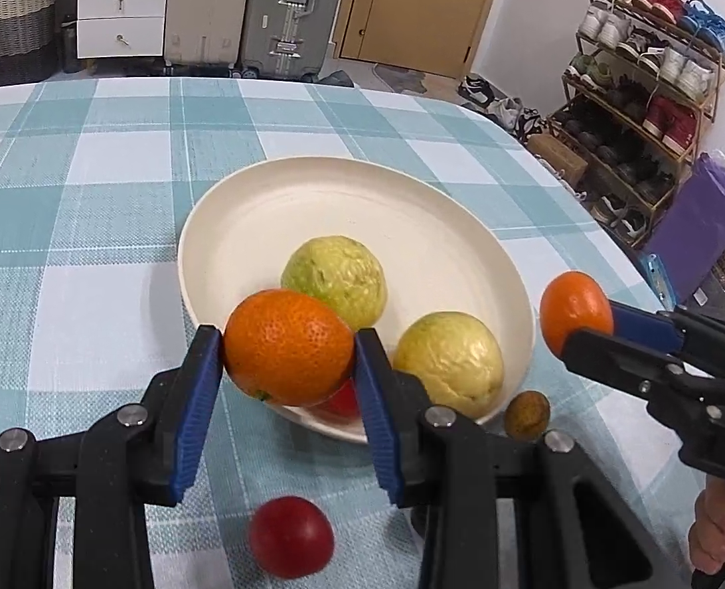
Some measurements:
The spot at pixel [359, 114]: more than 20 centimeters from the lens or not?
yep

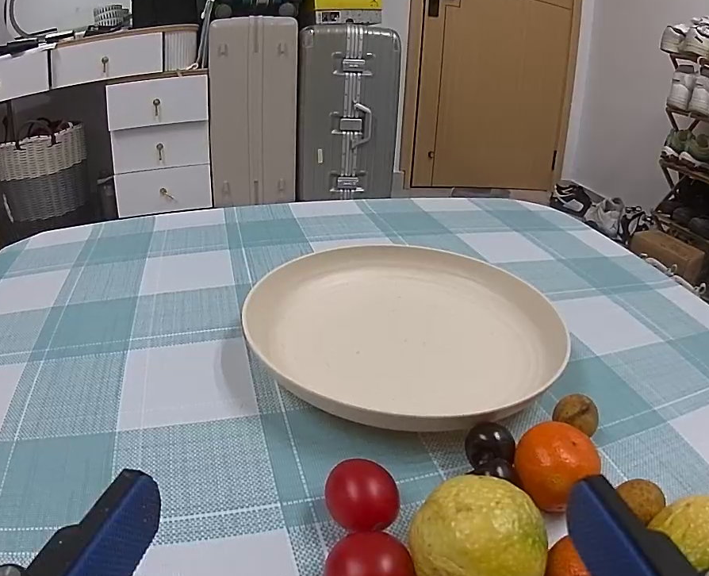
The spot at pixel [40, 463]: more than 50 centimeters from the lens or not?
nope

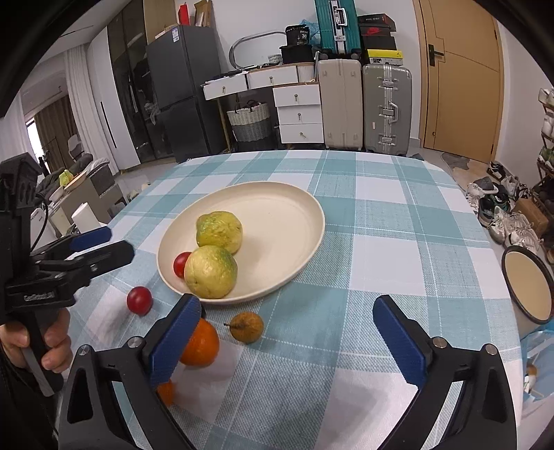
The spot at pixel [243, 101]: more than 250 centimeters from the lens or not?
nope

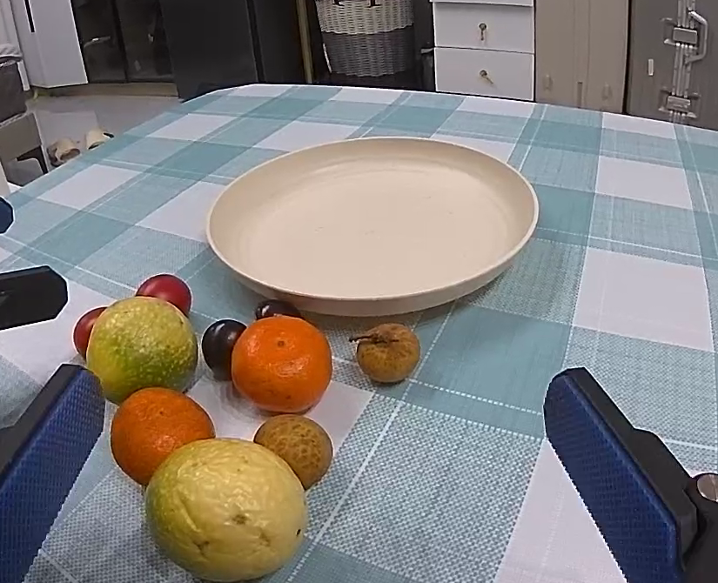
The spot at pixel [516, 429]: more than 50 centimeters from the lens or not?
nope

